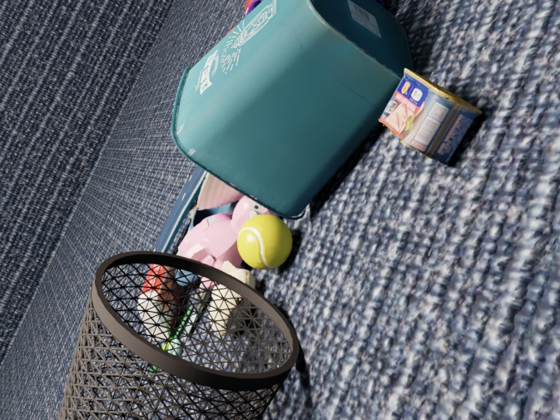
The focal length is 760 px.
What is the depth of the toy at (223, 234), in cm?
101.5
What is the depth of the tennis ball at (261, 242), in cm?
90.2
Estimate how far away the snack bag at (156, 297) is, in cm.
116.9
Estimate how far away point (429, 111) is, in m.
0.670
